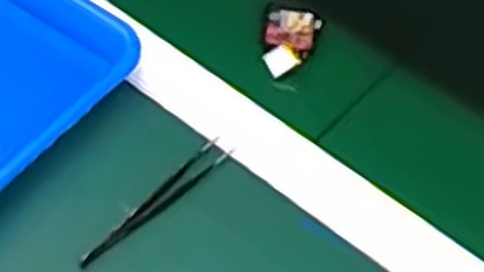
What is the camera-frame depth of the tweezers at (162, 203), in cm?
55.6
